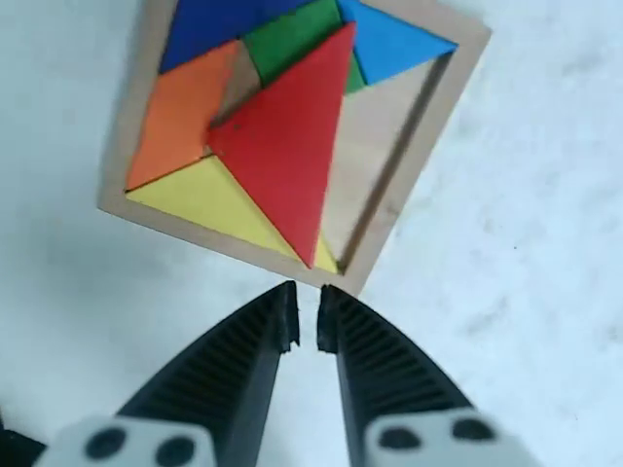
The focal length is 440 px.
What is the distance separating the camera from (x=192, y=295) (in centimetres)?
21.6

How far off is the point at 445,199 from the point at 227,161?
9.7cm

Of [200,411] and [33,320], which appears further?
[33,320]

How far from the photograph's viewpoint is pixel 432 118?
18.6 centimetres

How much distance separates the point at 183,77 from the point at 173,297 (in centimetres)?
10.3

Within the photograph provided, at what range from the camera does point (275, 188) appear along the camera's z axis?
0.190 m

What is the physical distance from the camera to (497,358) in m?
0.226

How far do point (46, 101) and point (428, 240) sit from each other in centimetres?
17.6

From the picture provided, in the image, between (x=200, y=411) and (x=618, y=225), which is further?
(x=618, y=225)

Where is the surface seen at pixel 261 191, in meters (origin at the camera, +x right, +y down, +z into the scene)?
(-0.019, -0.015, 0.191)

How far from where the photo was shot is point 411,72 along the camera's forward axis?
0.180 meters

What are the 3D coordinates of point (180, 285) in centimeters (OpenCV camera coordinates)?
(-6.1, 2.8, 21.4)

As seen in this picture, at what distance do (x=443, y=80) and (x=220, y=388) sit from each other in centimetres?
14.9

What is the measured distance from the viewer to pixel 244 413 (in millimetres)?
89

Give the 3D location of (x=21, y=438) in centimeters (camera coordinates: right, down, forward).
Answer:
(-16.0, 11.9, 24.8)

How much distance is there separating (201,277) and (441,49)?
0.473 feet

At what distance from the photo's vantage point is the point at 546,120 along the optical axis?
18.5 cm

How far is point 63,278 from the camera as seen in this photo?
0.703ft

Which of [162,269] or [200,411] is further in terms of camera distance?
[162,269]

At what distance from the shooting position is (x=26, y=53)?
17.8 cm

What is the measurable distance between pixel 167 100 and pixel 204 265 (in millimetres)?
76
